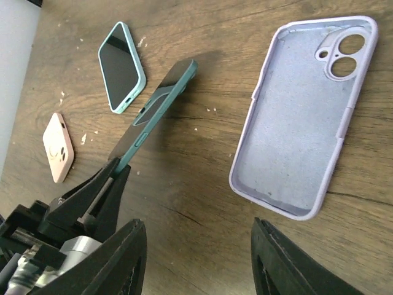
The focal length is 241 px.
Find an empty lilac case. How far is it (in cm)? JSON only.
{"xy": [295, 123], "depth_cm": 19.0}
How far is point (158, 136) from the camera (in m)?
0.299
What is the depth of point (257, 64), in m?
0.226
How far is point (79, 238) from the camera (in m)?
0.178
